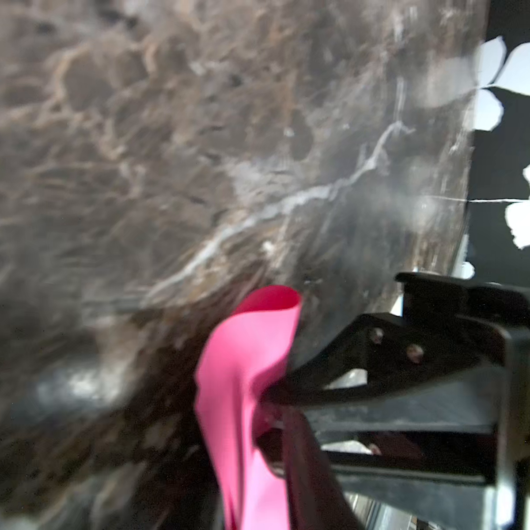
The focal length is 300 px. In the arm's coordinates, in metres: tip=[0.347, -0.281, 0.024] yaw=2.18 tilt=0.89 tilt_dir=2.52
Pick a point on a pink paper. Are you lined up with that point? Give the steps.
Pink paper: pixel (245, 350)
Where the gripper would land, going straight down: (257, 425)
Error right in the image ≈ -0.004 m
Error up in the image ≈ 0.025 m
Image right, in the arm's axes = (cos(yaw), sin(yaw)) = (cos(2.18), sin(2.18)) = (-0.572, 0.820)
Image up, in the arm's axes = (-sin(yaw), cos(yaw)) = (-0.820, -0.572)
Move = error right * image right + error up * image up = -0.004 * (-0.572, 0.820) + 0.025 * (-0.820, -0.572) = (-0.018, -0.018) m
New position = tip + move = (0.347, -0.281) + (-0.018, -0.018) = (0.329, -0.299) m
Distance to move = sqrt((-0.018)^2 + (-0.018)^2) = 0.025 m
Lined up (within 0.02 m)? 0.025 >= 0.02, so no
